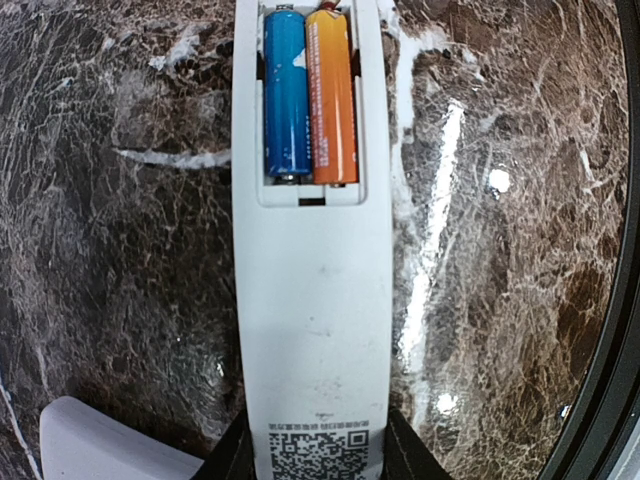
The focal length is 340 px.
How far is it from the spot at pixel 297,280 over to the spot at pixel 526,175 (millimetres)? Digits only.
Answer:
79
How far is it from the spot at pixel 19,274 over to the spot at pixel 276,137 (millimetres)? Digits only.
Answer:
109
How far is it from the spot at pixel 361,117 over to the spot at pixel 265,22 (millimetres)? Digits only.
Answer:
34
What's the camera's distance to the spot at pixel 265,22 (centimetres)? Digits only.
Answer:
7.1
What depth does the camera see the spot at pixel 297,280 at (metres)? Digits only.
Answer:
0.073
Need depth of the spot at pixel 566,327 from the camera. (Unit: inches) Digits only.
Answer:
3.7
